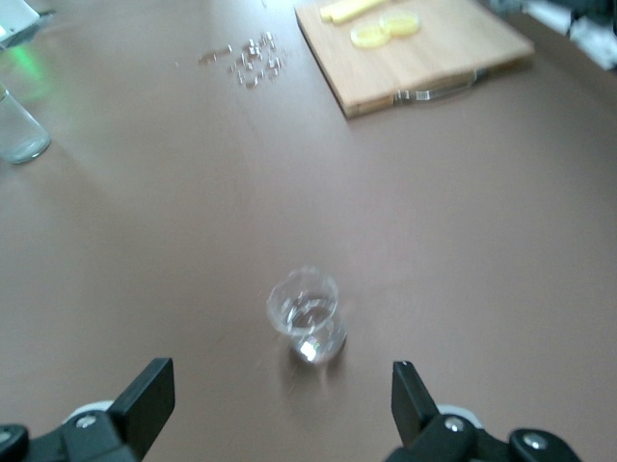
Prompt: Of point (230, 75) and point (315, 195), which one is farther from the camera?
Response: point (230, 75)

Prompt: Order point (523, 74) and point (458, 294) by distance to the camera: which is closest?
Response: point (458, 294)

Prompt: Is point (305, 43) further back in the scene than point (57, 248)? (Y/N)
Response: Y

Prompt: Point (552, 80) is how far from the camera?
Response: roughly 43.2 centimeters

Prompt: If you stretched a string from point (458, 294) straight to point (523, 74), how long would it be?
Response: roughly 31.9 centimeters

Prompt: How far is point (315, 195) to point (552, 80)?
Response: roughly 31.4 centimeters

